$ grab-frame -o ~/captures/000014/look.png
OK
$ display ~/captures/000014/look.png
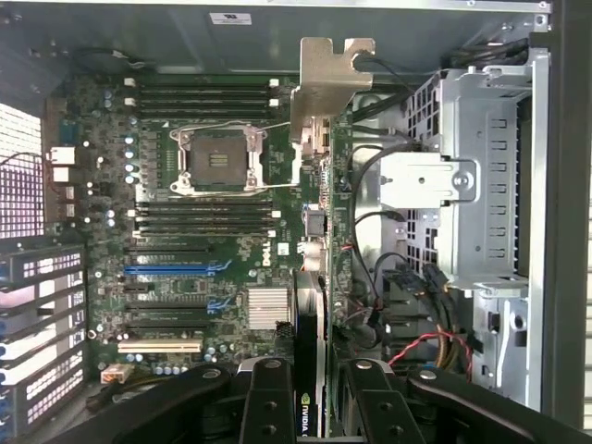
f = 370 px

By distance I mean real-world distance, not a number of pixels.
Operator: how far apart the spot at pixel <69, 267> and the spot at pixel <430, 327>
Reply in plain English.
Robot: Around 34.9 cm.
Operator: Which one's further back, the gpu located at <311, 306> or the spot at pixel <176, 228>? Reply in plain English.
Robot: It would be the spot at pixel <176, 228>.
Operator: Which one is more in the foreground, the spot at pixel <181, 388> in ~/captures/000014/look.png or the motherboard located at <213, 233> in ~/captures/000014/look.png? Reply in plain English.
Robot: That would be the spot at pixel <181, 388> in ~/captures/000014/look.png.
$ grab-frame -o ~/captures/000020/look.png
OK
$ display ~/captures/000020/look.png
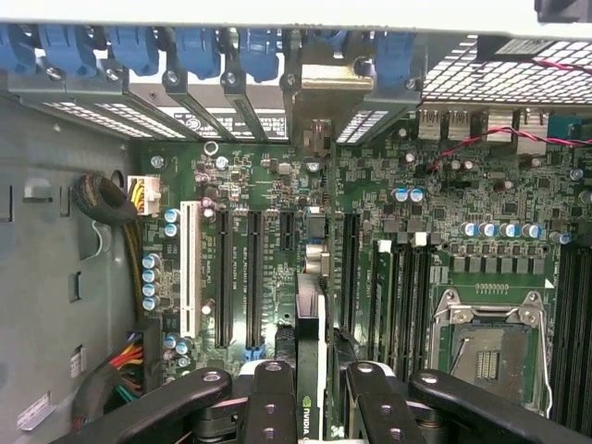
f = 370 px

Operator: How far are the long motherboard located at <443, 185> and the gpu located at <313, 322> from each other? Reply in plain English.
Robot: Close to 15.0 cm.
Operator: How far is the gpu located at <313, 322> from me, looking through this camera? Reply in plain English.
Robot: I'd estimate 12.9 cm.
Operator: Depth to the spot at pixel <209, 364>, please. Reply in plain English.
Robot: About 24.3 cm from the camera.
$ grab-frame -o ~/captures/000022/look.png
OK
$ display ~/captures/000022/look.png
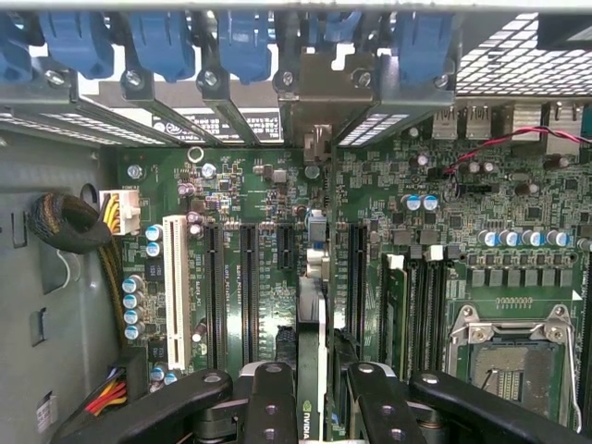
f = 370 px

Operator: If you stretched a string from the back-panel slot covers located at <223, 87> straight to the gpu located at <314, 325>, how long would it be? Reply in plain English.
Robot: Straight line: 8.7 cm.
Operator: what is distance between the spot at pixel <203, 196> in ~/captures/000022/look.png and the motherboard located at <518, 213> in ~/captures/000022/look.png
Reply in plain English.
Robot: About 18.2 cm.
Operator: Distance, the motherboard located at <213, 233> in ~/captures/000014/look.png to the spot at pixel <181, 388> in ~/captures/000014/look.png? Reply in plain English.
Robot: 30.6 cm or so.
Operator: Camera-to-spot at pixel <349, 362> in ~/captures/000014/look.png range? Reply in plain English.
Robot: 11.1 cm from the camera.
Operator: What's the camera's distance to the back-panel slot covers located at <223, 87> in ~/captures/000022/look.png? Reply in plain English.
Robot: The depth is 9.6 cm.
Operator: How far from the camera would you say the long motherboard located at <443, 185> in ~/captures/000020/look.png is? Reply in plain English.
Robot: 23.3 cm or so.
